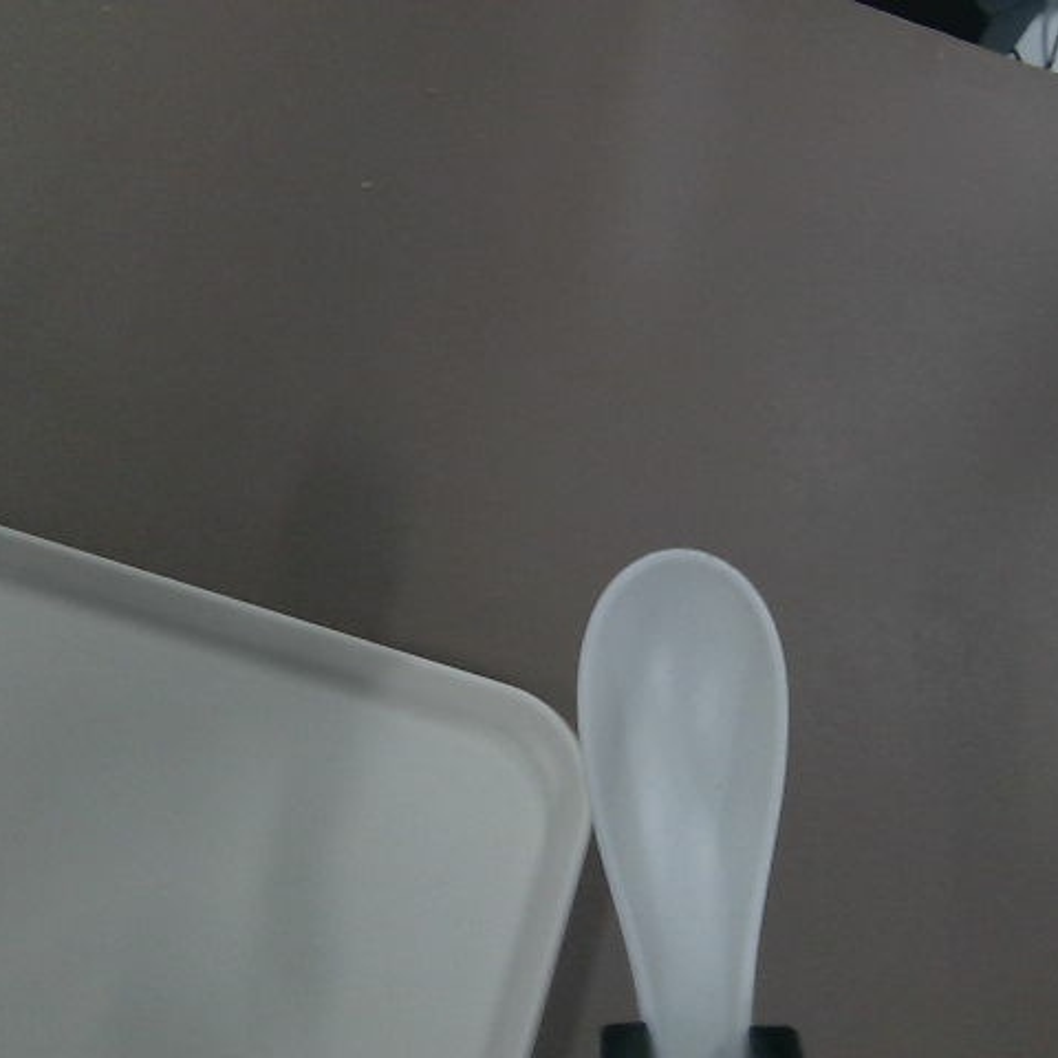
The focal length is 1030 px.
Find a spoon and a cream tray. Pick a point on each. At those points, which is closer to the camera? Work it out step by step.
Spoon: at (686, 796), depth ≈ 19.8 cm
Cream tray: at (206, 838), depth ≈ 27.1 cm
Depths: 19.8 < 27.1
Closer to the camera: spoon
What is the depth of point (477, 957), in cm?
27.6
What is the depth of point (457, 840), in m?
0.287
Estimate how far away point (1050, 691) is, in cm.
35.7
